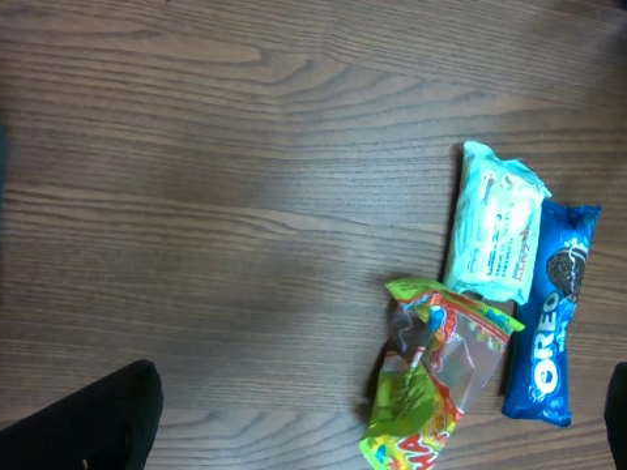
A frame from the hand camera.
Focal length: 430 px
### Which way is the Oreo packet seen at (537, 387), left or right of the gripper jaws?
Right

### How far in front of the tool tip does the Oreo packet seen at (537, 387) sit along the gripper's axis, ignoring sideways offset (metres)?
0.191 metres

